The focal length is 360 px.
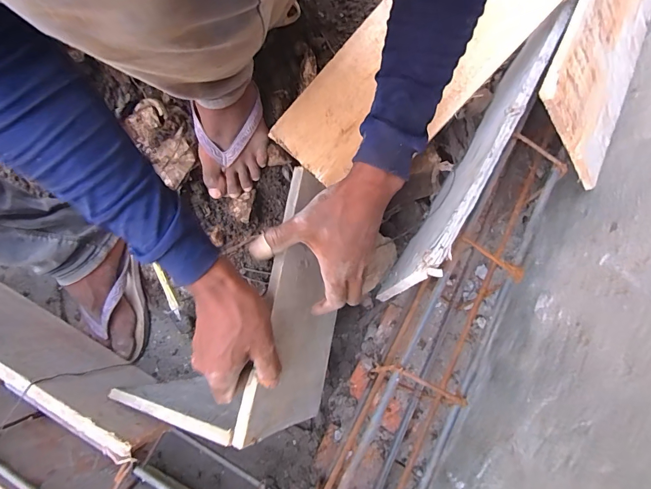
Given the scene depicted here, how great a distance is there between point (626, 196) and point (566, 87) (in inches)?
5.64

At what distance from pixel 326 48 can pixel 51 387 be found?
1.852 ft

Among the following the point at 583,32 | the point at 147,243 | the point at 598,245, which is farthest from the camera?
the point at 583,32

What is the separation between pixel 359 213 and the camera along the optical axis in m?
0.355

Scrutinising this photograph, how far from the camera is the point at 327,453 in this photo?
537 millimetres

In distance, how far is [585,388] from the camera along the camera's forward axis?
32.0 centimetres

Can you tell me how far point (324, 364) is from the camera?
0.509 m

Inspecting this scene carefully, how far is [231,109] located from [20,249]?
1.070 feet

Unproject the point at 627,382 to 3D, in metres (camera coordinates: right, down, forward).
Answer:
(0.235, 0.107, 0.280)

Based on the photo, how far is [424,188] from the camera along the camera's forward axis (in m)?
0.611

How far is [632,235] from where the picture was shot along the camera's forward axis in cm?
36.0

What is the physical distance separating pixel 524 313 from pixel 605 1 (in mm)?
428

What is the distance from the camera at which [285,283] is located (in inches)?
15.91

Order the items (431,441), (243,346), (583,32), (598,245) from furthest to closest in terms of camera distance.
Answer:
(431,441), (583,32), (598,245), (243,346)

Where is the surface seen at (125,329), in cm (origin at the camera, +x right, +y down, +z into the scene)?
(-31.9, 13.6, 57.7)

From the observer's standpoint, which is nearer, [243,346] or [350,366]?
[243,346]

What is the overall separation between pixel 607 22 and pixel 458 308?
0.447 m

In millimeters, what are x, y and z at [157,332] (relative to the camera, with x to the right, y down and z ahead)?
(-280, 146, 602)

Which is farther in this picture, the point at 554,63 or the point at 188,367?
the point at 188,367

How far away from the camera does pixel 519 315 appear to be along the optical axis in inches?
19.60

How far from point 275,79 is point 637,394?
546 mm

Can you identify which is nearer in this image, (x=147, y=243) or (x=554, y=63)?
(x=147, y=243)

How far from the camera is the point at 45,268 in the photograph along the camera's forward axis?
19.44 inches
